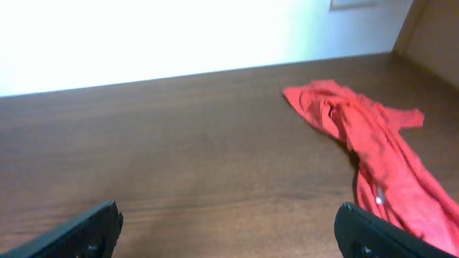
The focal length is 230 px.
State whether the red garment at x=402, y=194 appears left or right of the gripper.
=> right
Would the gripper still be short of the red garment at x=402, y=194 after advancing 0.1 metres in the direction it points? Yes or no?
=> Yes.
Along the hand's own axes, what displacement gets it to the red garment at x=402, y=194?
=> Right by 0.227 metres, down by 0.132 metres, forward by 0.167 metres.
